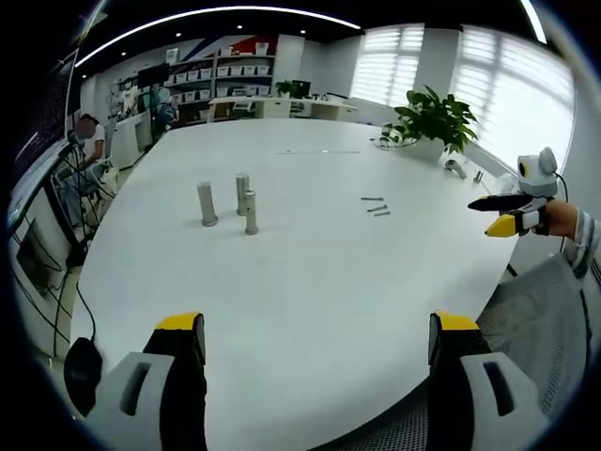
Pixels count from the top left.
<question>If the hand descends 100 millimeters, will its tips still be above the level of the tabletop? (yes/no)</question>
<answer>No</answer>
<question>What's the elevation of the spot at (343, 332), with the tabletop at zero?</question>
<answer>About 0 millimeters</answer>
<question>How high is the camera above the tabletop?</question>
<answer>About 190 millimeters</answer>
